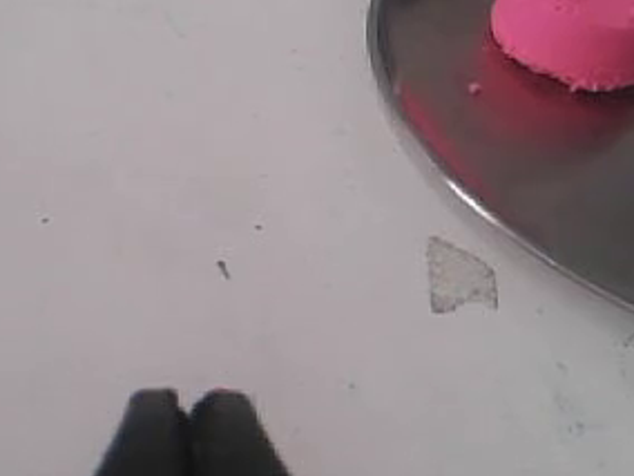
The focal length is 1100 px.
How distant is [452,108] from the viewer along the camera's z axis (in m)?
0.402

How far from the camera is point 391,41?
1.365 feet

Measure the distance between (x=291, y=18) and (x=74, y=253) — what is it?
6.07 inches

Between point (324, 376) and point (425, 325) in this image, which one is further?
point (425, 325)

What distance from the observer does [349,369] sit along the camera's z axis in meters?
0.307

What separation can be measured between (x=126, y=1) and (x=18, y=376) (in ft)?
0.600

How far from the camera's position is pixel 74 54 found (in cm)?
38.0

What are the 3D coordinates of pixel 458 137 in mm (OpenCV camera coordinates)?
(49, -35, 392)

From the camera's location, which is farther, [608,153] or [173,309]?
[608,153]

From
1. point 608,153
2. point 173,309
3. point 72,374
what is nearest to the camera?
point 72,374

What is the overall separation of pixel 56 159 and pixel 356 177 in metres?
0.098

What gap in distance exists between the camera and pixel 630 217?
0.378 meters

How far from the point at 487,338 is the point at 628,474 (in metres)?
0.051

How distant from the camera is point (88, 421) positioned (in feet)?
0.904

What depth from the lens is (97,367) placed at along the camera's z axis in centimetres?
28.8

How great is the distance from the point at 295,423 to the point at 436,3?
217 mm

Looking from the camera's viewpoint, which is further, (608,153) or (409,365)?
(608,153)

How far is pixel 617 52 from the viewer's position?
41.4cm

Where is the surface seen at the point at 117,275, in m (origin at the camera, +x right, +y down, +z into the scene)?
(-0.057, 0.011, 0.311)

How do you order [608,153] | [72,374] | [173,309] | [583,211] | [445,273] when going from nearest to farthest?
1. [72,374]
2. [173,309]
3. [445,273]
4. [583,211]
5. [608,153]

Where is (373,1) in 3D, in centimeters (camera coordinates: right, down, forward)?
(2.2, -9.1, 42.3)

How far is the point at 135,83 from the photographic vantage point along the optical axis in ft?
1.233
